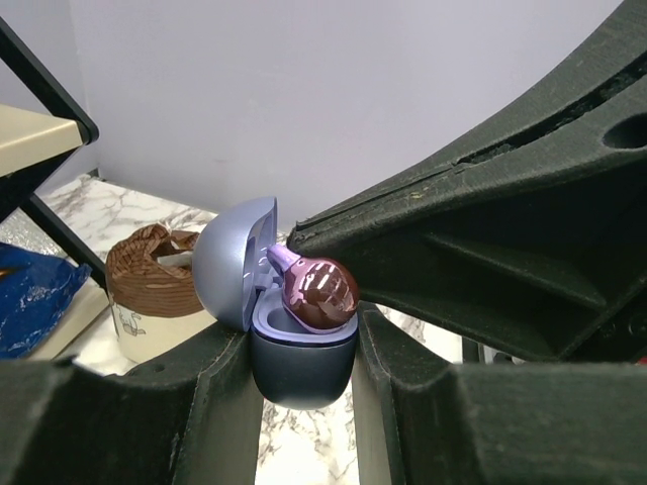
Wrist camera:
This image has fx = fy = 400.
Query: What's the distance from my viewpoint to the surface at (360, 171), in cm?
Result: Roughly 64.8 centimeters.
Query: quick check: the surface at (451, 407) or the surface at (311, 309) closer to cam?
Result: The surface at (451, 407), it seems.
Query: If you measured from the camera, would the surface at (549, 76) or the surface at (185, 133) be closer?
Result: The surface at (549, 76) sits closer.
